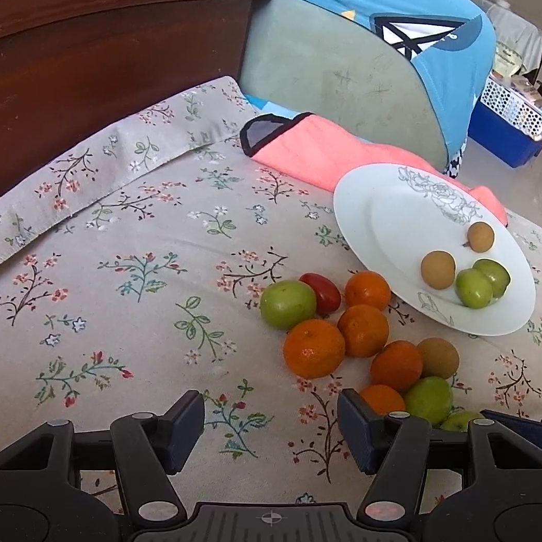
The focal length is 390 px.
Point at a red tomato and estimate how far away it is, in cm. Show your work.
Position in the image: (328, 299)
Edge pixels: (313, 273), (333, 311)
Span in the image = sqrt((333 - 313)^2 + (311 - 273)^2) = 43 px
Physical span: about 2.8 cm
Distance = focal length * physical span / span in the image = 390 * 2.8 / 43 = 25.4 cm
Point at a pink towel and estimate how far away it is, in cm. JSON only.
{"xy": [308, 149], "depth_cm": 35.3}
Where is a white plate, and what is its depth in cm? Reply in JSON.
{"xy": [397, 214], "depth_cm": 33.4}
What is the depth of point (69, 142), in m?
0.277
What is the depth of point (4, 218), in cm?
21.6
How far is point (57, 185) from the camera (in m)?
0.250
